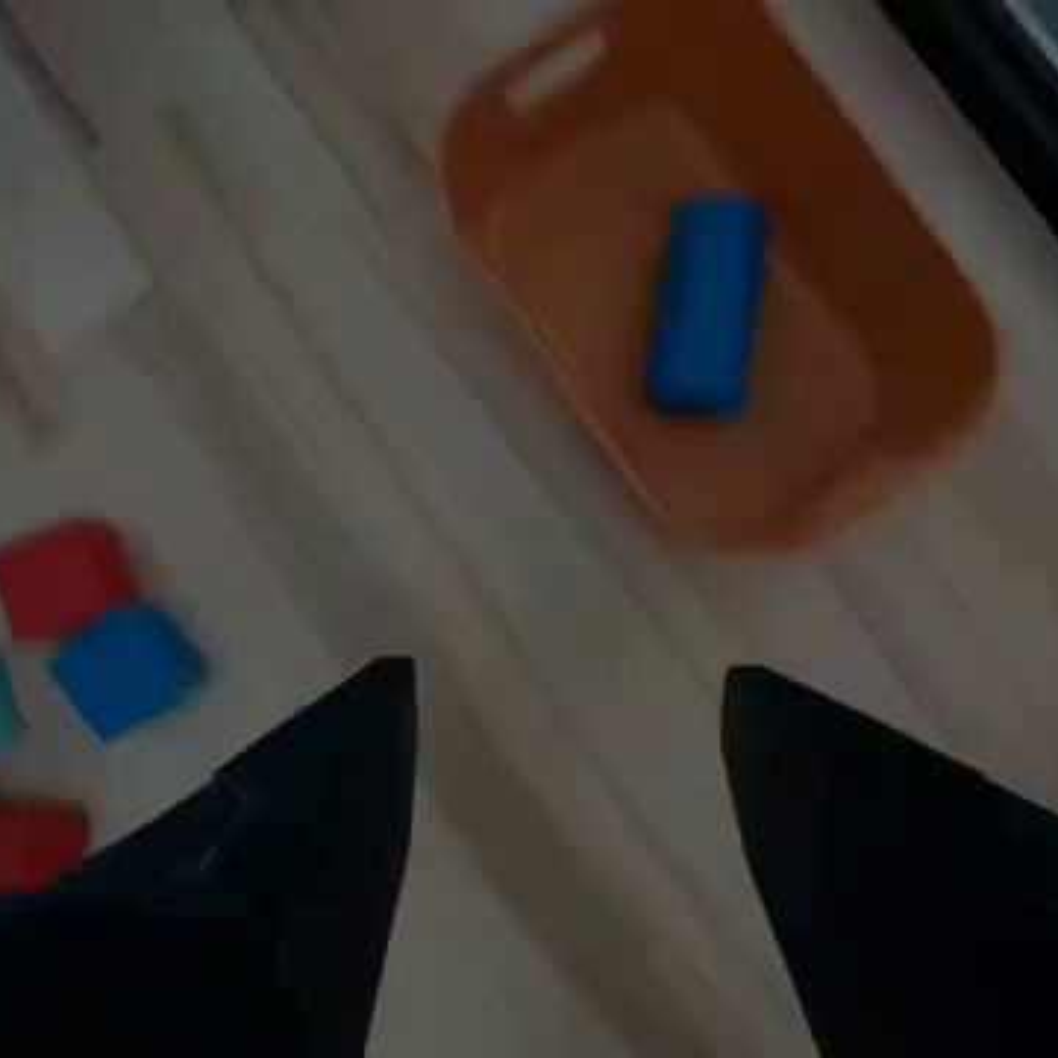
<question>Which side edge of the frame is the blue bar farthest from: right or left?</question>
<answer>left</answer>
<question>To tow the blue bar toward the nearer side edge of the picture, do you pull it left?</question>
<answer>no</answer>
